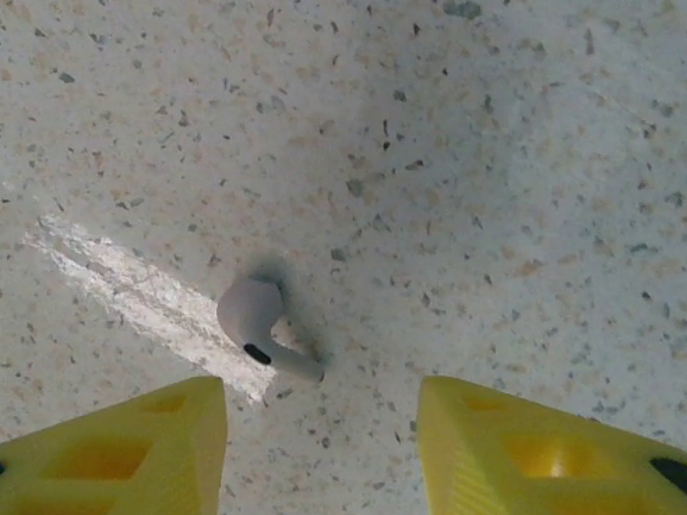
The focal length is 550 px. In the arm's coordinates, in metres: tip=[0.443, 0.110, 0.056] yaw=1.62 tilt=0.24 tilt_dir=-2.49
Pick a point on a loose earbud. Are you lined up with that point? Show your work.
Loose earbud: pixel (257, 325)
Going straight down, the gripper lands at: (343, 293)
Gap right in the image ≈ -0.020 m
Gap up in the image ≈ -0.005 m
Image right, in the arm's axes = (cos(yaw), sin(yaw)) = (cos(1.62), sin(1.62)) = (-0.049, 0.999)
Image up, in the arm's axes = (-sin(yaw), cos(yaw)) = (-0.999, -0.049)
Move = gap right × image right + gap up × image up = -0.020 × (-0.049, 0.999) + (-0.005) × (-0.999, -0.049) = (0.006, -0.020) m
Goal = tip + move = (0.443, 0.110) + (0.006, -0.020) = (0.449, 0.090) m
Length of the move = √(0.006² + (-0.020)²) = 0.021 m
Lined up (within 0.02 m)? 0.021 ≥ 0.02, so no
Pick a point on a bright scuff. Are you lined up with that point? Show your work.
Bright scuff: pixel (130, 284)
Going straight down, the gripper lands at: (343, 293)
Gap right in the image ≈ -0.057 m
Gap up in the image ≈ 0.000 m
Image right, in the arm's axes = (cos(yaw), sin(yaw)) = (cos(1.62), sin(1.62)) = (-0.049, 0.999)
Image up, in the arm's axes = (-sin(yaw), cos(yaw)) = (-0.999, -0.049)
Move = gap right × image right + gap up × image up = -0.057 × (-0.049, 0.999) + 0.000 × (-0.999, -0.049) = (0.003, -0.057) m
Goal = tip + move = (0.443, 0.110) + (0.003, -0.057) = (0.446, 0.053) m
Length of the move = √(0.003² + (-0.057)²) = 0.057 m
Lined up (within 0.02 m)? 0.057 ≥ 0.02, so no
